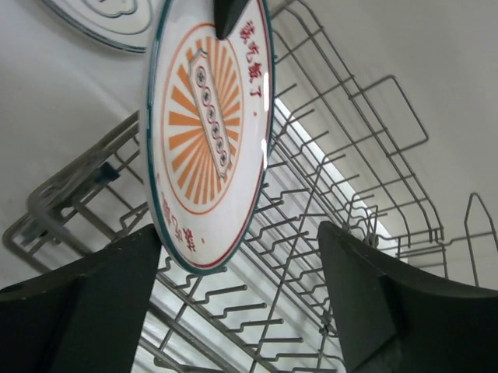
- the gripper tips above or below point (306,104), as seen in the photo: below
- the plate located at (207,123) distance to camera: 19.5 cm
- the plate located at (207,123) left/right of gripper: left
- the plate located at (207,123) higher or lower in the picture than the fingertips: higher
